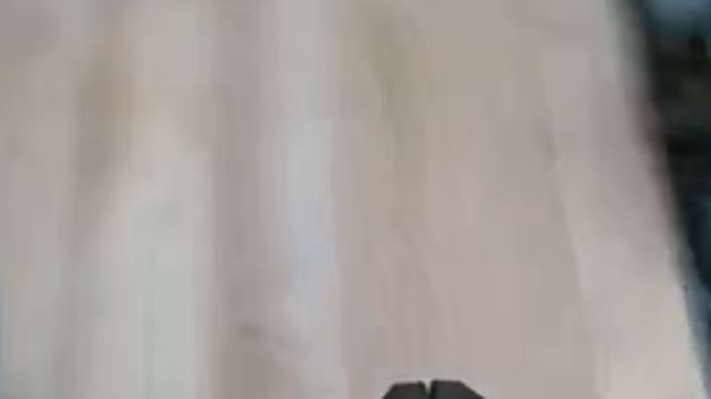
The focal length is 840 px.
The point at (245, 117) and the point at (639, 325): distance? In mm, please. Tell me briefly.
About 169 mm, straight-line.
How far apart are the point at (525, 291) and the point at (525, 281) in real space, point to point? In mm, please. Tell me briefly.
About 4 mm apart.
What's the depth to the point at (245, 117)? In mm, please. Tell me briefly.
Approximately 323 mm.
